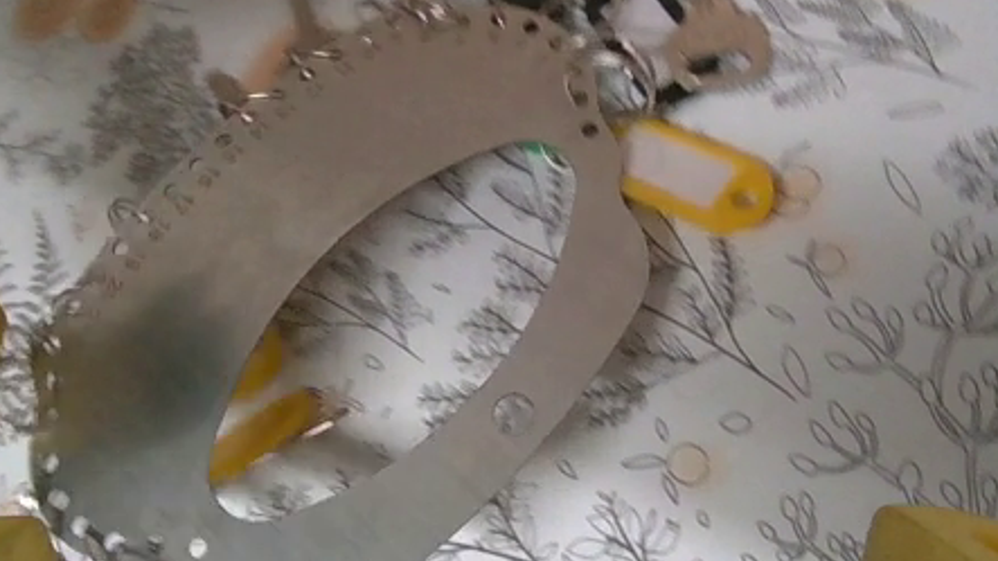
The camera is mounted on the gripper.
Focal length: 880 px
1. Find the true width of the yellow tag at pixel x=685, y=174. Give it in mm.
roughly 21 mm
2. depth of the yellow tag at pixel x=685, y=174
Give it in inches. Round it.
I'd say 8 in.
